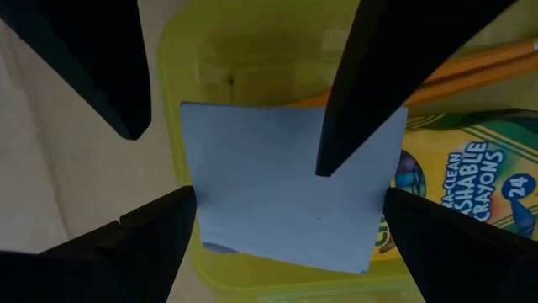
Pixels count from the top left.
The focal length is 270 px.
### If the photo were rotated 360 degrees, which side would the orange pencils near 487,68 end up on, left or right? Return JSON.
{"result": "right"}

### Which way should a wrist camera swing, right or left, to re-center its view from the pale block near 286,198 to the orange pencils near 487,68? Return JSON.
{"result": "right"}

